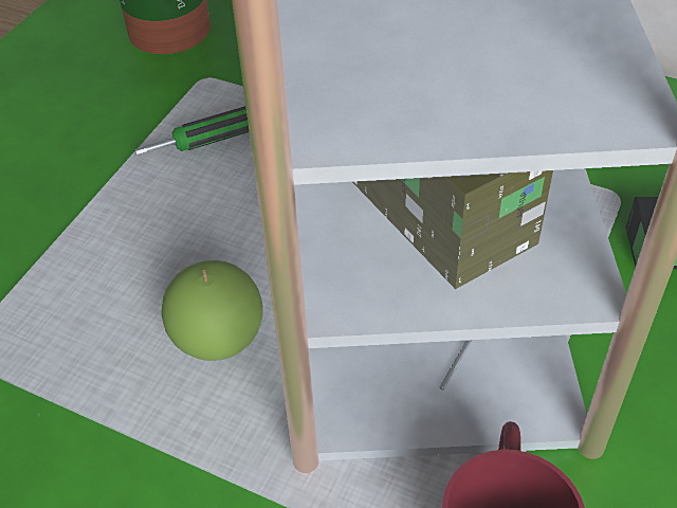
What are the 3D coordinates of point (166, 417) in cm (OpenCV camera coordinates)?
(-12.3, 11.7, 65.6)

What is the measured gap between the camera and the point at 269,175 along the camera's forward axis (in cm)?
41.5

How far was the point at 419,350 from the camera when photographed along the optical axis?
0.676m

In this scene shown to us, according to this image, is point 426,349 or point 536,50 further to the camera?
point 426,349

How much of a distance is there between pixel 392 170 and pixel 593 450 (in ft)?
0.957

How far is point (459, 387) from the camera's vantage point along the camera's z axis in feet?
2.147

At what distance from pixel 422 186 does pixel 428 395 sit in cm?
18.9

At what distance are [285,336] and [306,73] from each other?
14.3 centimetres

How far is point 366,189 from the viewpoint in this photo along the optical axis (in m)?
0.591

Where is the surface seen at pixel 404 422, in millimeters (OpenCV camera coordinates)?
(46, 116, 637)

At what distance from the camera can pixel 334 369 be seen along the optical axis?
26.27 inches

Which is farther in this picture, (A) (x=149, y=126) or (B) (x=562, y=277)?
(A) (x=149, y=126)

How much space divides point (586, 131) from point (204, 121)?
0.469m

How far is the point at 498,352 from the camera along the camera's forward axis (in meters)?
0.673

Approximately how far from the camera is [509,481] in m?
0.559

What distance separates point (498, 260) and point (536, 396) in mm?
143

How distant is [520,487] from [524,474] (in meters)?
0.016

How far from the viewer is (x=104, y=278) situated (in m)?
0.744

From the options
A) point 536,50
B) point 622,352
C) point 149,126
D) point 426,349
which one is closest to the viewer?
point 536,50

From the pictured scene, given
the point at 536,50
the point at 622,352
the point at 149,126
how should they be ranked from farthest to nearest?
the point at 149,126 → the point at 622,352 → the point at 536,50

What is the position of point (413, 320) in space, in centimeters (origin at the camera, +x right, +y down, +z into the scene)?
(4.3, 3.8, 53.0)

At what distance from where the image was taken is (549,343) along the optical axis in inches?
26.68
